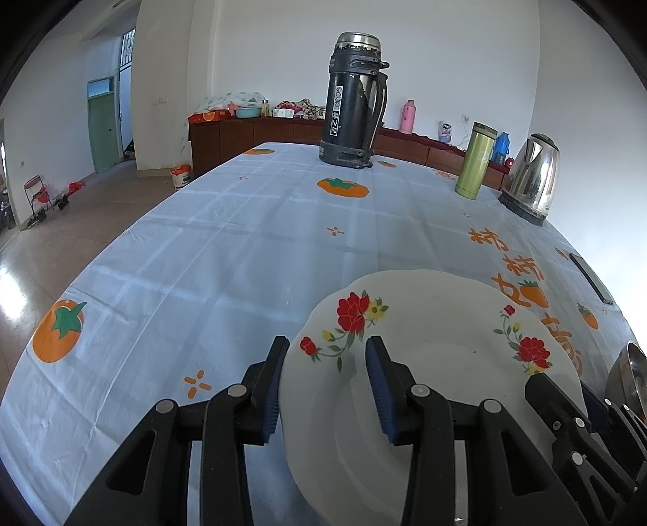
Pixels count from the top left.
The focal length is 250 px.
### Is it the spot at pixel [215, 430] or the spot at pixel [269, 376] that's farther from the camera?
spot at pixel [269, 376]

### Out of the spot at pixel [151, 191] and the spot at pixel [383, 463], which one is the farther away?
spot at pixel [151, 191]

### So how far is the spot at pixel [184, 421] from the spot at pixel [443, 168] (cm)?
241.2

### How far does the spot at pixel [443, 168] lie from the point of view of this shot (cm)?
192.2

### quick check: the spot at pixel [184, 421] or the spot at pixel [204, 285] closer to cam?
spot at pixel [184, 421]

### Measure the spot at pixel [215, 430] to the spot at pixel [269, 376], straight line. Answer in cm.
3.2

